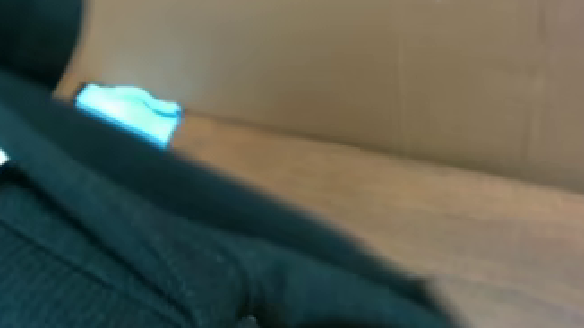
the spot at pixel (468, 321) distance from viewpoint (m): 0.629
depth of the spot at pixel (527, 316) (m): 0.626
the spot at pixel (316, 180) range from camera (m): 0.796
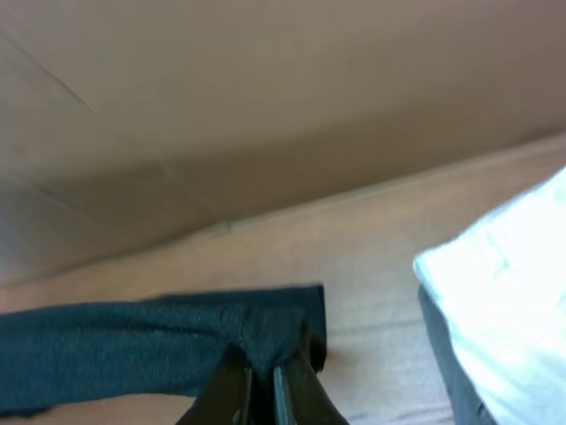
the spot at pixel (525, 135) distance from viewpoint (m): 0.482
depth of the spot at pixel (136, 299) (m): 0.566
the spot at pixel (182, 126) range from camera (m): 0.397
